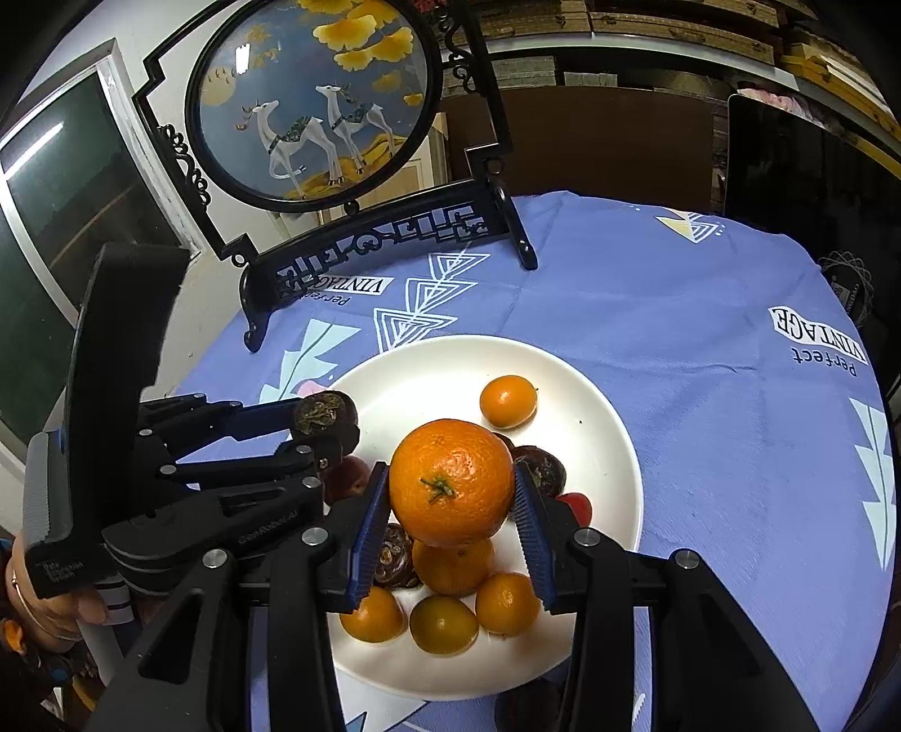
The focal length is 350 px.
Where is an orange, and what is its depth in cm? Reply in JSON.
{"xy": [451, 471], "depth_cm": 9.9}
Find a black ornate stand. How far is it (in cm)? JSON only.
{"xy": [471, 209], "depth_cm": 38.8}
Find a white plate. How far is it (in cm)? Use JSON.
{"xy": [414, 384], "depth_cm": 27.9}
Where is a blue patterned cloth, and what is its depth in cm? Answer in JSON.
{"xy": [727, 357], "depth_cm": 22.6}
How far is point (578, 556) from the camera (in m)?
0.068
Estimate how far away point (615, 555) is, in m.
0.065
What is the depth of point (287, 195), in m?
0.338
